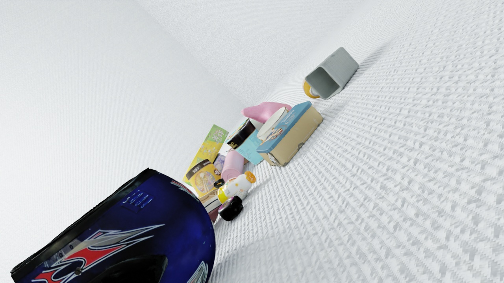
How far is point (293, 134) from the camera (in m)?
0.852
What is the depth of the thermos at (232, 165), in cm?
119.8
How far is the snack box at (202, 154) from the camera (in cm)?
136.8
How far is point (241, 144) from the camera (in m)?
1.072
